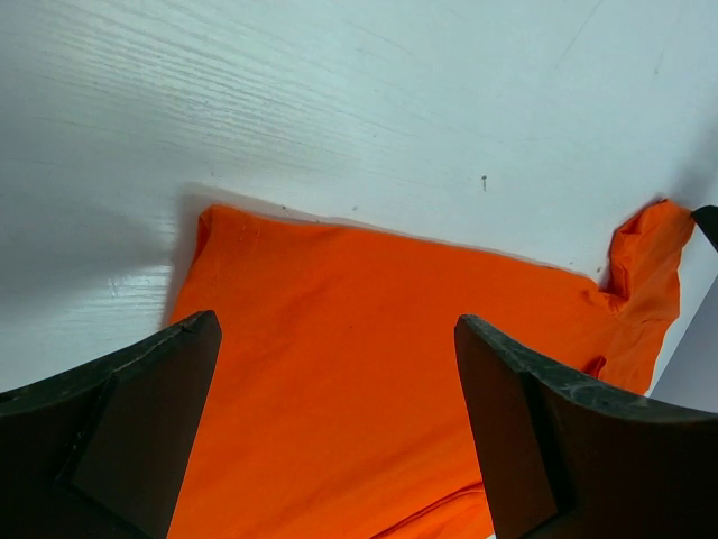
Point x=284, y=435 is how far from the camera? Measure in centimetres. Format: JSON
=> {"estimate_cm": 23.9}
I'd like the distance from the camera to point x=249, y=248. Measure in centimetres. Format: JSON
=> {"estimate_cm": 18.0}
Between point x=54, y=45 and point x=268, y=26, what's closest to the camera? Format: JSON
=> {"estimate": "point x=54, y=45"}
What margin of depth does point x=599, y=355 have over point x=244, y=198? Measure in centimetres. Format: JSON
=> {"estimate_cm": 29.3}
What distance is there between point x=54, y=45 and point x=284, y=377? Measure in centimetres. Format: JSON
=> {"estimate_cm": 16.1}
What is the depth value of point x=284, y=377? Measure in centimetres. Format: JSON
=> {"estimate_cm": 22.2}
